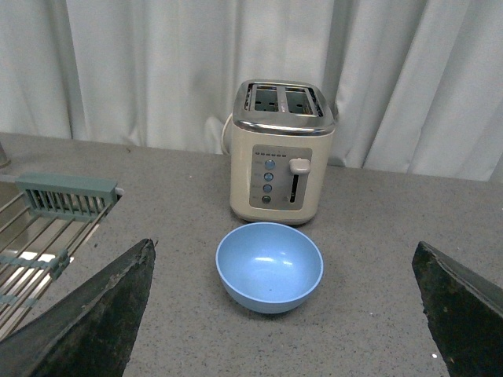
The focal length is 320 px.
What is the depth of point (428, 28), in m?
0.540
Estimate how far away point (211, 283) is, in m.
0.424
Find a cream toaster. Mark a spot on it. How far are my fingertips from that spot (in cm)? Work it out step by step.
Where the fingertips would meet: pixel (282, 250), depth ≈ 10.2 cm
Cream toaster: pixel (284, 123), depth ≈ 43.6 cm
Forward = object depth − fingertip depth = 43.6 − 10.2 = 33.4 cm
Right of the fingertips ≈ 3.5 cm
Down from the fingertips ≈ -11.5 cm
Distance = √(forward² + right² + down²) = √(33.4² + 3.5² + (-11.5)²) = 35.5 cm
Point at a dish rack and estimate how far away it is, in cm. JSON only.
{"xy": [56, 211], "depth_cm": 63.0}
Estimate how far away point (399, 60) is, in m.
0.598
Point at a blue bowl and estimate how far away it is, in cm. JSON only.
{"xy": [269, 265], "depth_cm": 45.1}
